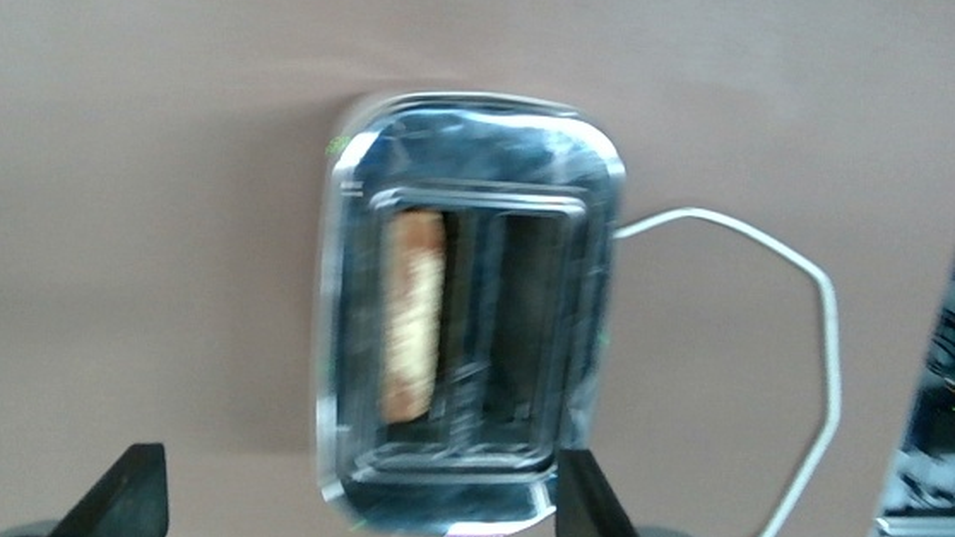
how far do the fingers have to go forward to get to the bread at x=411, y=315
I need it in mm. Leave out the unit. 189
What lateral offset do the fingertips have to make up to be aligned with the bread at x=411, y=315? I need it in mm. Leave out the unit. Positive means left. -13
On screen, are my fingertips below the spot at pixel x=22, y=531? no
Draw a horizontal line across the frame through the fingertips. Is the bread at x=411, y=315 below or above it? above
